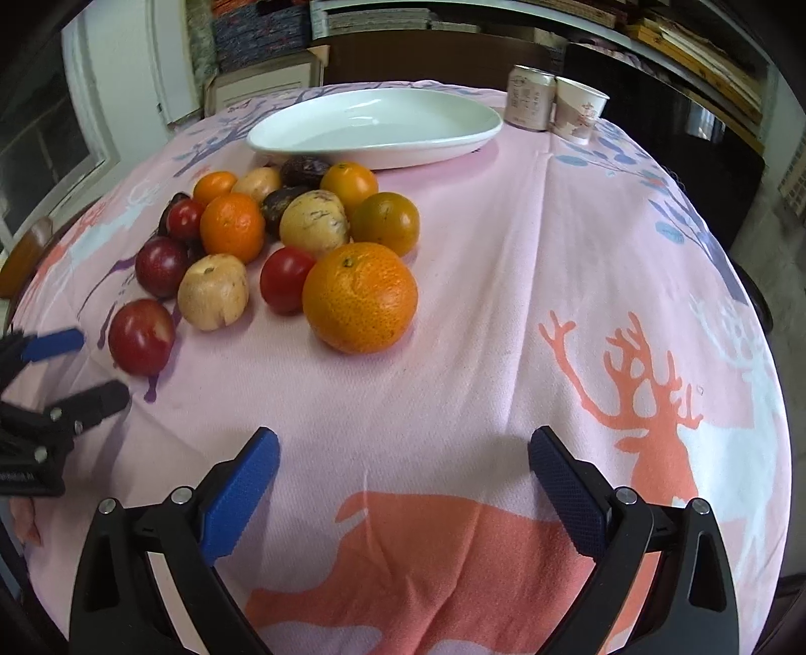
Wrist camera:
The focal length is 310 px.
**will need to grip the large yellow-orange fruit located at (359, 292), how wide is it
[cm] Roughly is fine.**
4

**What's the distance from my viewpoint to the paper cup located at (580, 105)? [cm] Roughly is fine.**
25

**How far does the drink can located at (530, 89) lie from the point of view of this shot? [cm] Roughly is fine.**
27

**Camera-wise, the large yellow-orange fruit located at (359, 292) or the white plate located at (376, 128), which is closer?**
large yellow-orange fruit

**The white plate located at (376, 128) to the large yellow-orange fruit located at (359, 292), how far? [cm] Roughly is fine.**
28

